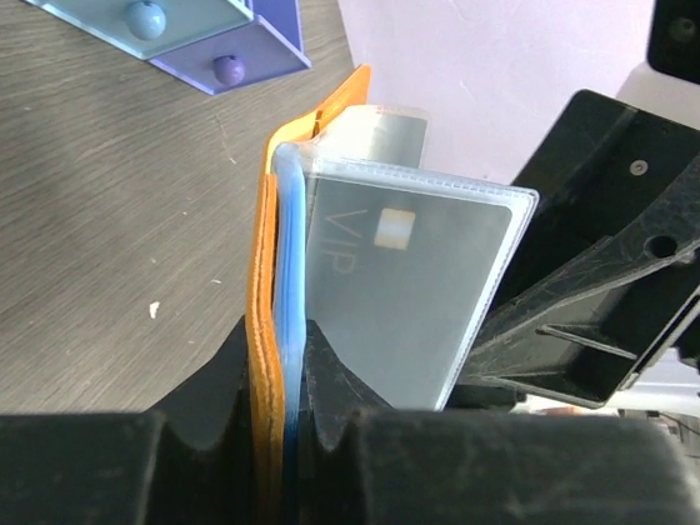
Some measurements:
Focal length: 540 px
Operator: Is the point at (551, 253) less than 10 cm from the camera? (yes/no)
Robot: no
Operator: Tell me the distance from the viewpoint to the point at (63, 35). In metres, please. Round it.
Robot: Maybe 0.25 m.
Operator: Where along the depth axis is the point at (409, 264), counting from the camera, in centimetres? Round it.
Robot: Close to 14 cm.
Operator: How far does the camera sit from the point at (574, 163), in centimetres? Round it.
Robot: It's roughly 21 cm from the lens.
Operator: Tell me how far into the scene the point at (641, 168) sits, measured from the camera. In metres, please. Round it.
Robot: I'd estimate 0.21 m.
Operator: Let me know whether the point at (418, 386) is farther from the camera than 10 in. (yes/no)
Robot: no
